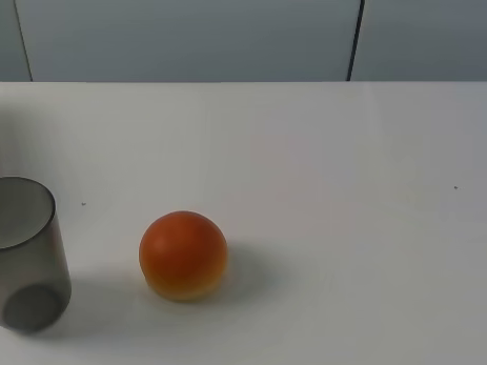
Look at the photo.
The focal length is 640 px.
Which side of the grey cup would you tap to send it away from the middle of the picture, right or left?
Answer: Right.
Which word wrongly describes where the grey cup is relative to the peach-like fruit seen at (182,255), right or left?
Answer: Right.
